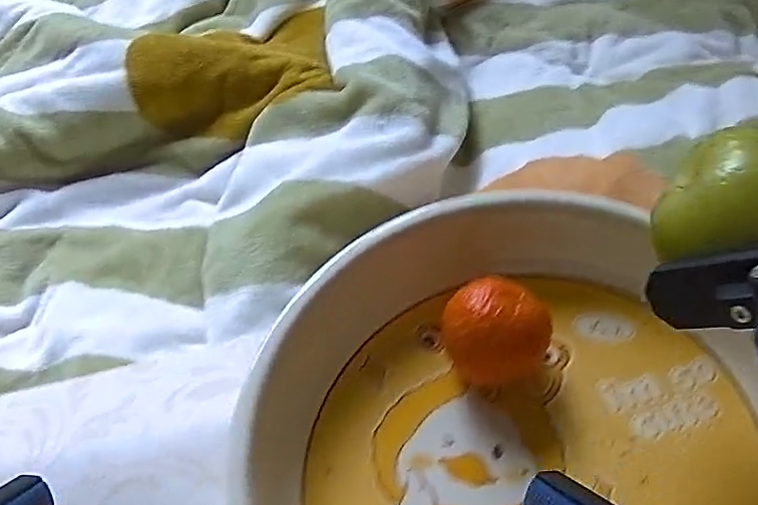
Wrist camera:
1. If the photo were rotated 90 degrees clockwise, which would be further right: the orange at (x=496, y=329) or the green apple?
The green apple.
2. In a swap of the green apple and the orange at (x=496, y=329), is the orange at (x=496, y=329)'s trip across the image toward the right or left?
Right.
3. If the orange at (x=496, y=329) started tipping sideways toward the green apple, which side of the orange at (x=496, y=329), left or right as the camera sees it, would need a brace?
Right.
